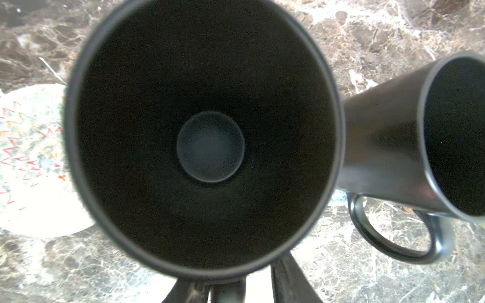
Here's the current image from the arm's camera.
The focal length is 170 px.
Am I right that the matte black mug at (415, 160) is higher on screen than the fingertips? yes
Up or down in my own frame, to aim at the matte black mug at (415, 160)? up
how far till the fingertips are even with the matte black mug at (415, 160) 9 mm
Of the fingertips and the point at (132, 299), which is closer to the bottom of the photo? the point at (132, 299)
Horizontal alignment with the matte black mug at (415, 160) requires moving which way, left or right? right
